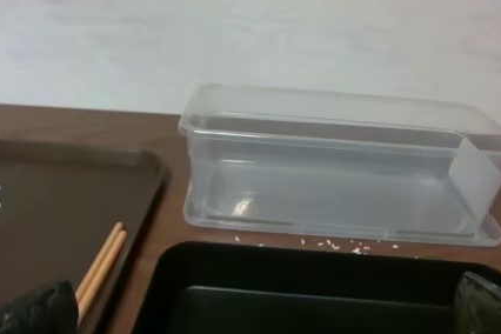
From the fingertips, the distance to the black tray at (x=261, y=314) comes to 21.2 centimetres.
